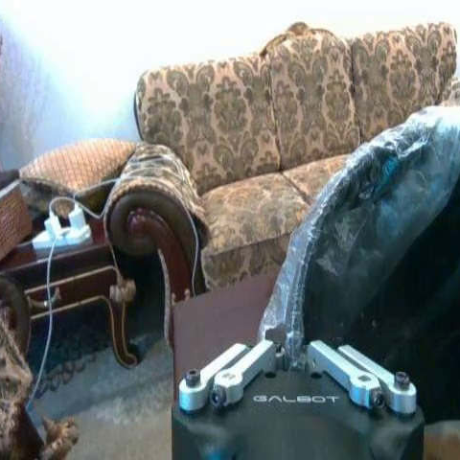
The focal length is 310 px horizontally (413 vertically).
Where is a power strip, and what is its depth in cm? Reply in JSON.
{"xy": [78, 234], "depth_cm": 129.2}
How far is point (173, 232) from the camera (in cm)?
126.8
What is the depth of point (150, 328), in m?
1.67
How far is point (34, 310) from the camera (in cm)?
128.4
